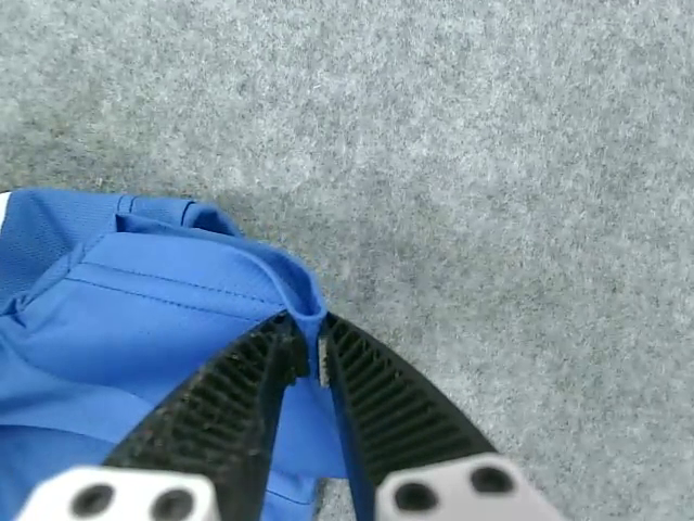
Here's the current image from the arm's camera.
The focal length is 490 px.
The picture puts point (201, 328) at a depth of 144 mm.
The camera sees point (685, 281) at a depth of 233 mm.
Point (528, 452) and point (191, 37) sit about 233 mm from each other.
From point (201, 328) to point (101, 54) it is 124 mm.
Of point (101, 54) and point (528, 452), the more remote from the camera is point (528, 452).
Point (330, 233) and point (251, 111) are 60 mm apart.
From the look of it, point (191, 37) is 197 mm from the camera.
